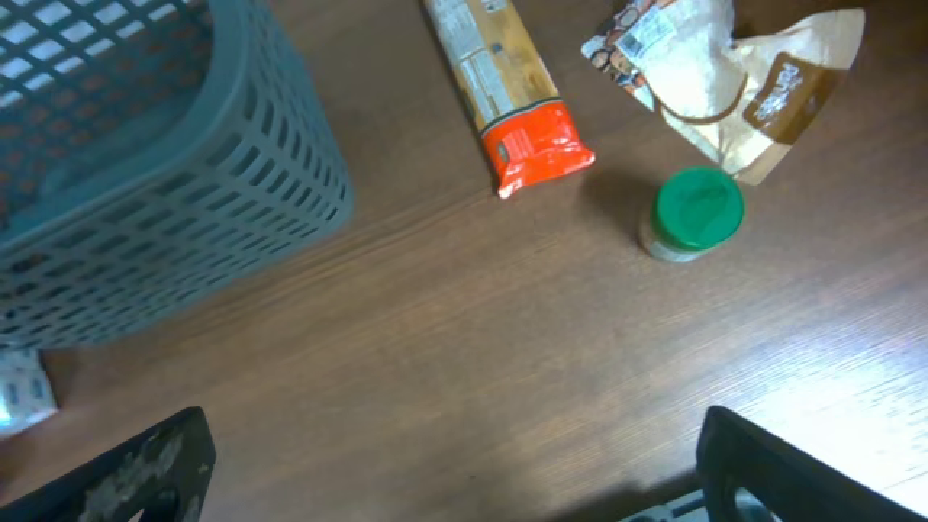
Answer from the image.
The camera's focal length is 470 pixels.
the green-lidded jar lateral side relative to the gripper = right
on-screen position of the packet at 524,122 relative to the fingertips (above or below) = above
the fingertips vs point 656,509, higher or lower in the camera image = higher
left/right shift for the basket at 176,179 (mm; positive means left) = 165
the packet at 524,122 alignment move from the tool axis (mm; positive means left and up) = [-60, 2]
